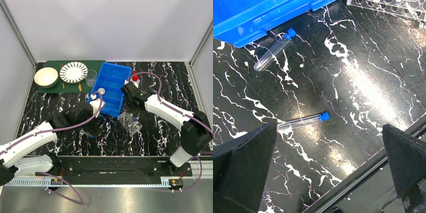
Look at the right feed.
### Left or right of the claw is the blue-capped tube at 302,121?
left

### Forward distance along the tool axis, fingertips to the blue-capped tube at 302,121?
about 0.092 meters

